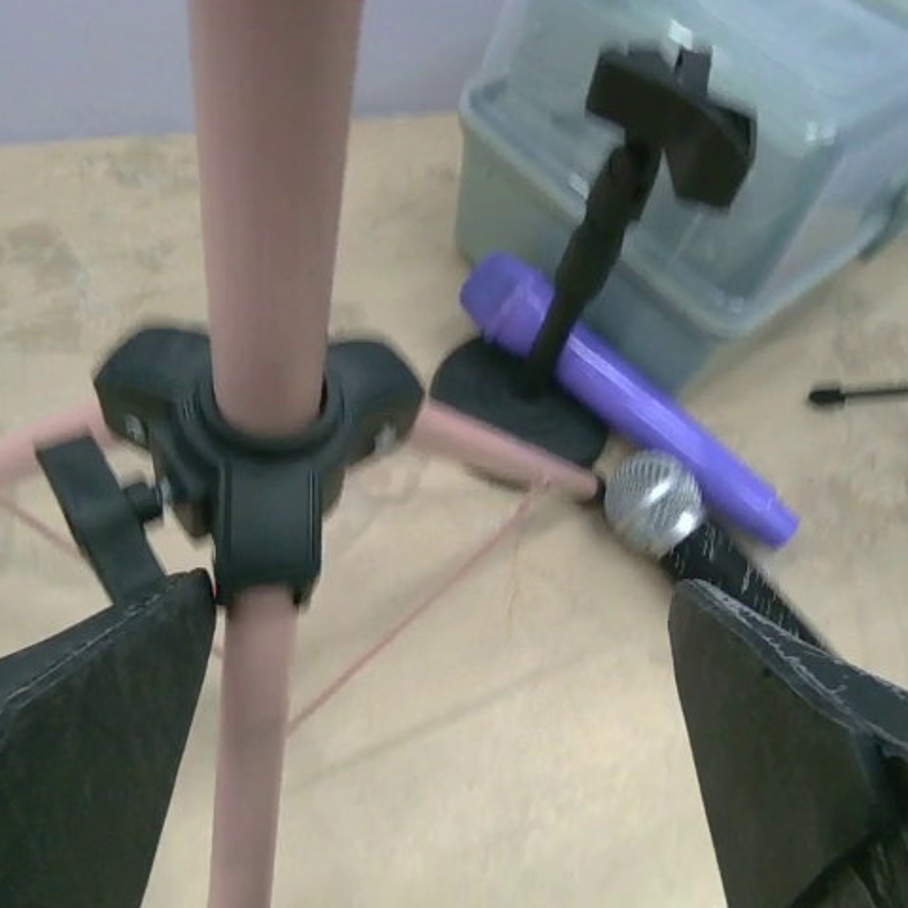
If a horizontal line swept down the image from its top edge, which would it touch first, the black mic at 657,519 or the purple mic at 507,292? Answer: the purple mic
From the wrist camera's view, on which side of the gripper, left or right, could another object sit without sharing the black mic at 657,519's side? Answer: left
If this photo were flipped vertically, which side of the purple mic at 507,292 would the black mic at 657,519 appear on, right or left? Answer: right
